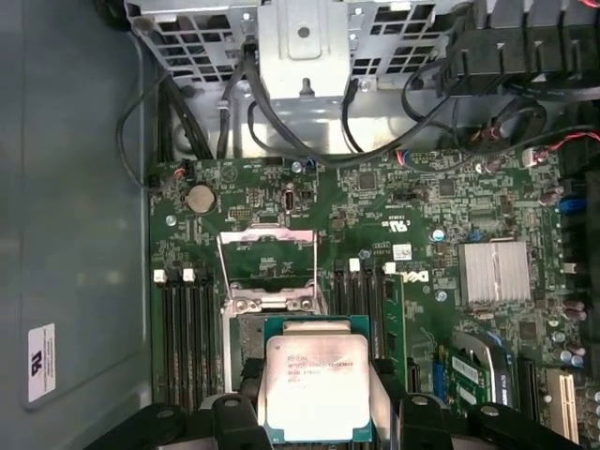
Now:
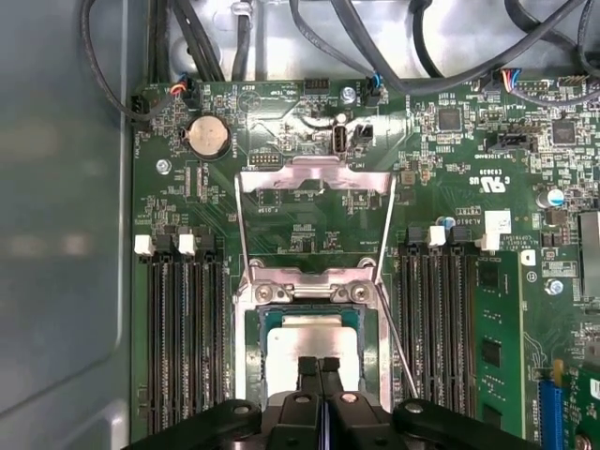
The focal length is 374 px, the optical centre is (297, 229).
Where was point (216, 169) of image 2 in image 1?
[206, 221]
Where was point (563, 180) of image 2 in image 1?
[447, 221]
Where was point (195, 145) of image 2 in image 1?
[192, 206]
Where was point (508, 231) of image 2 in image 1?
[409, 258]
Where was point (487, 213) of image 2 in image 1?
[394, 246]
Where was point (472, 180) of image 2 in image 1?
[383, 223]
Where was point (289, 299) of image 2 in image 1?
[258, 309]
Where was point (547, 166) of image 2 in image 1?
[435, 212]
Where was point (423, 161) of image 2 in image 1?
[349, 211]
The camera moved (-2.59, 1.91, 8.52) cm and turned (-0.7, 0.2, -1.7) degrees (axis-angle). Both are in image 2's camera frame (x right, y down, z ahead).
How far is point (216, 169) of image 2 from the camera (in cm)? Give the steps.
Match in image 1: (206, 221)
Lens distortion: small
With the camera's turn undone = (206, 221) rotated by (0.7, -0.2, 1.7) degrees = (205, 214)
Shift in y = 214 - 169 = 45 px
Pixels from centre = 214 - 229 = -15 px
Depth = (focal length * move down - pixels from centre * move ahead) / shift = (374 * 1.91 - (-15) * 8.52) / 45 = (714.34 - (-127.8)) / 45 = 842.14 / 45 = 18.7 cm
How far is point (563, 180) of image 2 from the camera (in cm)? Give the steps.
Match in image 1: (447, 221)
Lens distortion: small
With the camera's turn undone = (447, 221) rotated by (0.7, -0.2, 1.7) degrees = (446, 221)
Shift in x = 446 - 563 = -117 px
Pixels from centre = 446 - 297 = 149 px
Depth = (focal length * move right - pixels from centre * move ahead) / shift = (374 * (-2.59) - 149 * 8.52) / (-117) = (-968.66 - 1269.48) / (-117) = -2238.14 / (-117) = 19.1 cm
